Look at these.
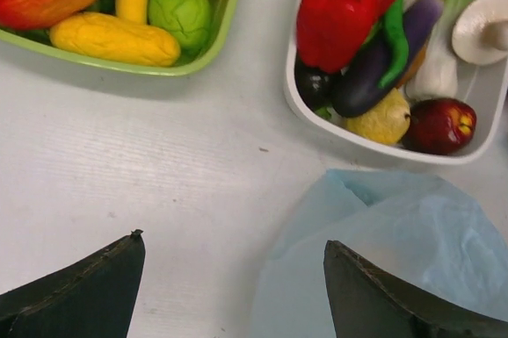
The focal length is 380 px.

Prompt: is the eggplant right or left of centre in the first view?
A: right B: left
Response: A

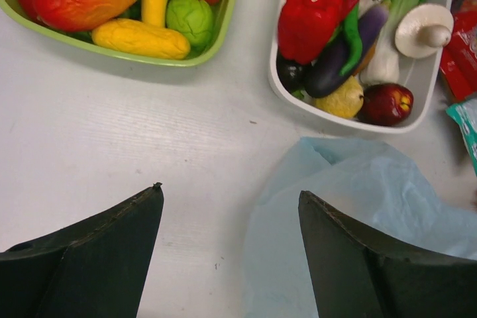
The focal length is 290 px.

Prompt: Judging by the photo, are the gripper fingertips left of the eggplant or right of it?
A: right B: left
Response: B

